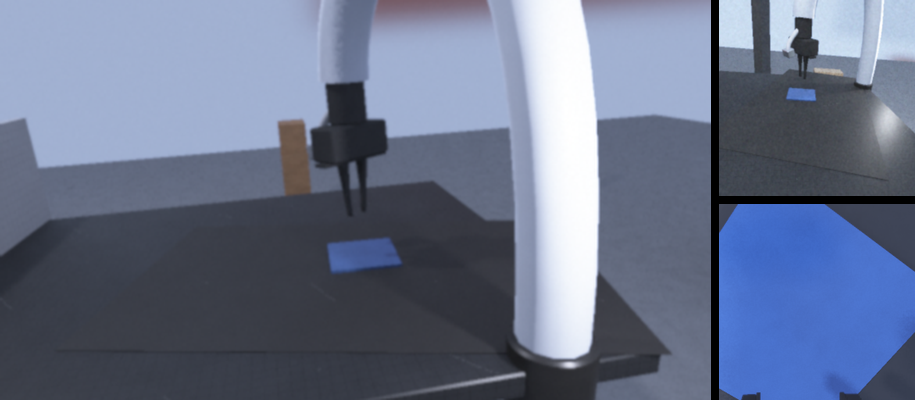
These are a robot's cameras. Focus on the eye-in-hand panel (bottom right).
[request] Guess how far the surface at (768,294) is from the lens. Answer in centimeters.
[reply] The surface at (768,294) sits about 15.5 centimeters away.
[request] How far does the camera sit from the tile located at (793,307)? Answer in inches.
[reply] It's about 6.3 inches away.
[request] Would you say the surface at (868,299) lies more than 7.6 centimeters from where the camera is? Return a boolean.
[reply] true
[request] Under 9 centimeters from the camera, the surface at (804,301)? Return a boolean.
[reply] false
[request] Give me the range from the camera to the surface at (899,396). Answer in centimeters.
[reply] About 19.2 centimeters.
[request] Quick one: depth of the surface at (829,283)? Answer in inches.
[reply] Somewhere near 6.2 inches.
